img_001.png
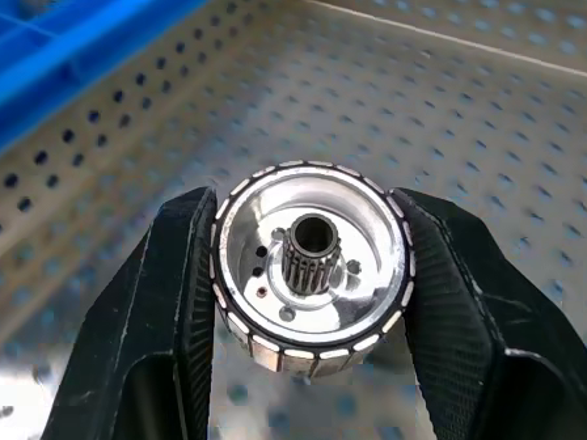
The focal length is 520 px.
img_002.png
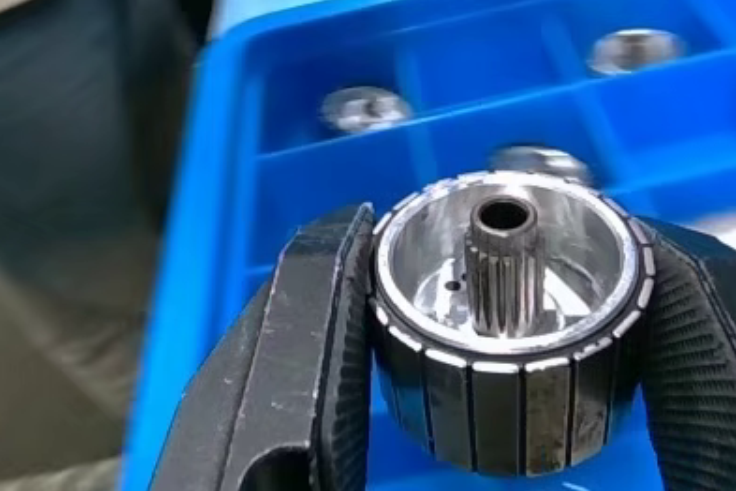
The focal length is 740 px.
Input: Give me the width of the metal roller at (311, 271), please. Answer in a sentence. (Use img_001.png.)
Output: The real width of the metal roller at (311, 271) is roughly 3.1 cm.
